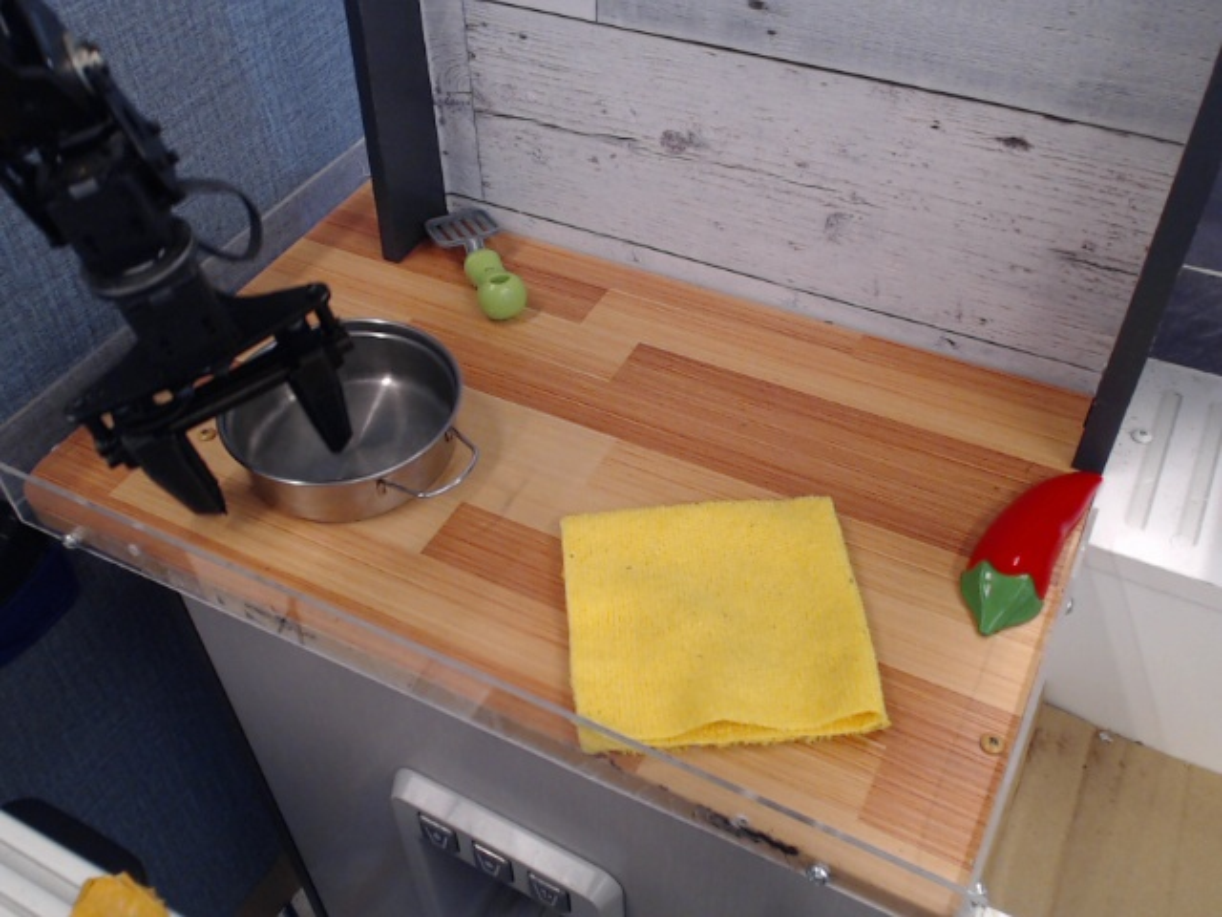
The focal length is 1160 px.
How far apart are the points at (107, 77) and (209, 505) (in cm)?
16.8
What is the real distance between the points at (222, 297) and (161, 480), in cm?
7.3
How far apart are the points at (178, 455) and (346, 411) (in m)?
0.065
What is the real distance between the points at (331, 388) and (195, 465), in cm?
6.3
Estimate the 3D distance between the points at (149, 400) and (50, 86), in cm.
15.3
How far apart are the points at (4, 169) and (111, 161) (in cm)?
3.1
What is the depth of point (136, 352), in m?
0.433
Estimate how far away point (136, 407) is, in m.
0.429
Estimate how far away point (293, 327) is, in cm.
44.0
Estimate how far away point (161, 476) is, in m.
0.435
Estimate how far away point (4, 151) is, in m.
0.347
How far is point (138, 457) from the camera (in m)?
0.426
